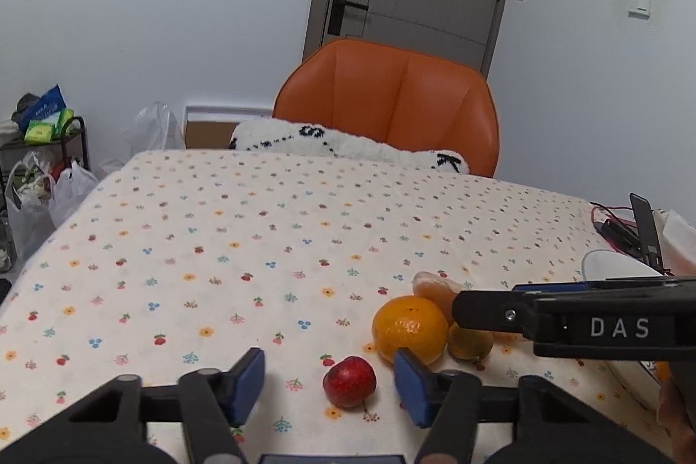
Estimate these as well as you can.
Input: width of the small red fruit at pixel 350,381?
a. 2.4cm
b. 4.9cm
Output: a. 2.4cm
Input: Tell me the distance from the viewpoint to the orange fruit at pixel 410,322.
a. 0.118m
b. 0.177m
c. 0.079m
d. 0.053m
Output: b. 0.177m
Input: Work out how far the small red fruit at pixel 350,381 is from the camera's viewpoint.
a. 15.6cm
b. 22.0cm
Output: a. 15.6cm
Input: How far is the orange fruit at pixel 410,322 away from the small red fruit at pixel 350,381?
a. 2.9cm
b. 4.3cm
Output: b. 4.3cm
